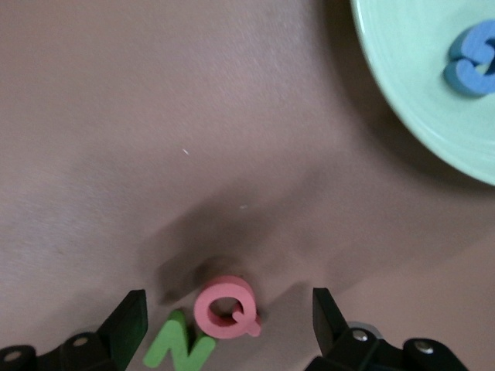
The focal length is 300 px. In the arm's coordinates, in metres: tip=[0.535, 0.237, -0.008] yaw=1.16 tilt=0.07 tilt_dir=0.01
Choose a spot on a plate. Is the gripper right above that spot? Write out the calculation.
Plate: at (406, 36)
Going straight down, the gripper lands at: (229, 295)
Gap right in the image ≈ 0.084 m
Gap up in the image ≈ 0.132 m
Image right, in the arm's axes = (cos(yaw), sin(yaw)) = (cos(1.16), sin(1.16)) = (0.399, 0.917)
Image up, in the arm's axes = (-sin(yaw), cos(yaw)) = (-0.917, 0.399)
Move = gap right · image right + gap up · image up = 0.084 · (0.399, 0.917) + 0.132 · (-0.917, 0.399) = (-0.088, 0.130) m
Target = tip + move = (0.535, 0.237) + (-0.088, 0.130) = (0.447, 0.367) m
Distance to move = √((-0.088)² + 0.130²) = 0.157 m
Lined up (within 0.02 m)? 0.157 ≥ 0.02, so no
